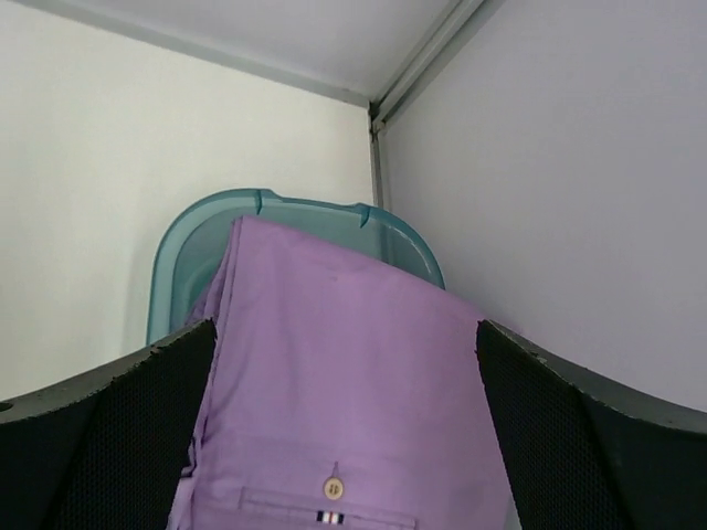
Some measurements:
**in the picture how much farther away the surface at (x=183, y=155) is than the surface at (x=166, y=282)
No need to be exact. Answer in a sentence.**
Taking the surface at (x=166, y=282) as the reference, the surface at (x=183, y=155) is farther away by 126 millimeters.

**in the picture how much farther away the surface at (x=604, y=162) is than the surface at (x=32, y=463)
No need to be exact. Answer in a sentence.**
Taking the surface at (x=32, y=463) as the reference, the surface at (x=604, y=162) is farther away by 247 millimeters.

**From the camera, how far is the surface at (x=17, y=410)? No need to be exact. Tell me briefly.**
The surface at (x=17, y=410) is at a depth of 75 millimeters.

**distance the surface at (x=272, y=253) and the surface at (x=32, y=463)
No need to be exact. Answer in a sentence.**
distance from the surface at (x=272, y=253) to the surface at (x=32, y=463) is roughly 275 millimeters

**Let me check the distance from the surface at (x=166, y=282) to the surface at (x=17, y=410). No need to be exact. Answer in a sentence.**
A string stretched from the surface at (x=166, y=282) to the surface at (x=17, y=410) would measure 233 millimeters.

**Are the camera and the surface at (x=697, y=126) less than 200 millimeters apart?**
no

